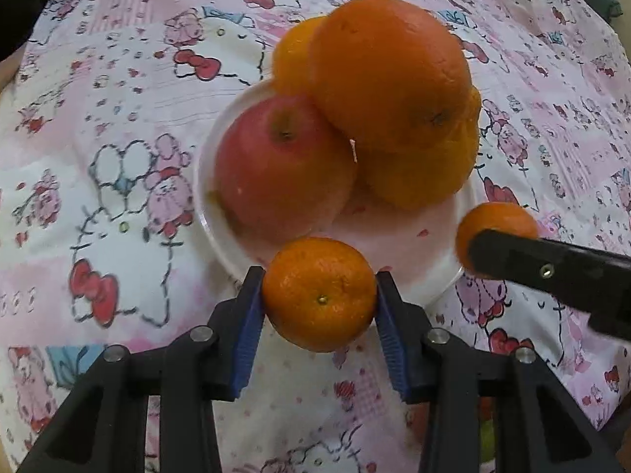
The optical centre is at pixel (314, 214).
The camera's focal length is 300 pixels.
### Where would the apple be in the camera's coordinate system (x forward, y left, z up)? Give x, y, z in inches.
5.6, 0.6, 0.6

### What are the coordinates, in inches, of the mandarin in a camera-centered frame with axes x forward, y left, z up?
3.8, 0.0, -1.2

